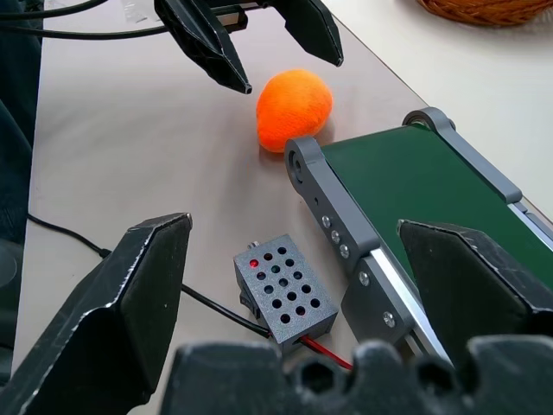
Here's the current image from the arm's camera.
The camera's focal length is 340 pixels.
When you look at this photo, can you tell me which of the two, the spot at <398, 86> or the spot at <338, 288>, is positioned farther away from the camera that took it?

The spot at <398, 86>

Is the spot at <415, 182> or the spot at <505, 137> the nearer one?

The spot at <415, 182>

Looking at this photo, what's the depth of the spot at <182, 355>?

About 5.0 cm

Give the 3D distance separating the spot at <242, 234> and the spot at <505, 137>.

About 29.4 cm

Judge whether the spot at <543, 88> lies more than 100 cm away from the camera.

No

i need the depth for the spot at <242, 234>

About 25.6 cm

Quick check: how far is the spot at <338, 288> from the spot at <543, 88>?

About 39.2 cm

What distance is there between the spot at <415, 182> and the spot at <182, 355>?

About 19.3 cm

